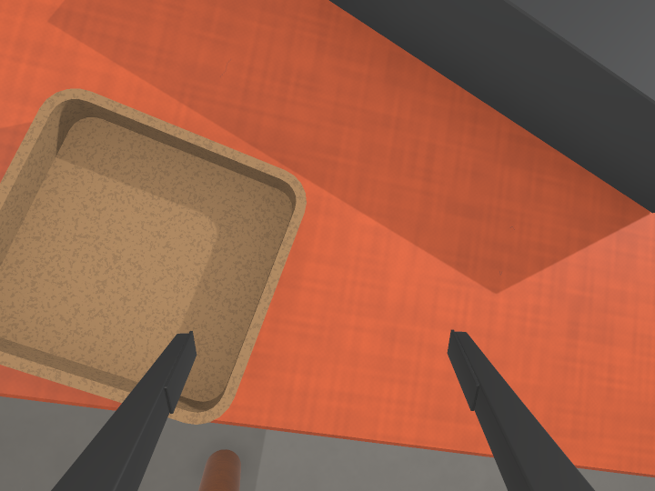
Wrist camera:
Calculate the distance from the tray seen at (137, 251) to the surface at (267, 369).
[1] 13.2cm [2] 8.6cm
2

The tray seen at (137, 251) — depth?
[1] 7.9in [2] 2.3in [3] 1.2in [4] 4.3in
1

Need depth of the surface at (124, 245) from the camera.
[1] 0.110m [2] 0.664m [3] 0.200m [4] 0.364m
3

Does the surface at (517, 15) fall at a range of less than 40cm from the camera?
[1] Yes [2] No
1

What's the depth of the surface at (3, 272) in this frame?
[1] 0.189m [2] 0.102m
1

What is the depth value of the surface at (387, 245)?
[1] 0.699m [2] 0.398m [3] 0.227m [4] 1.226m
3

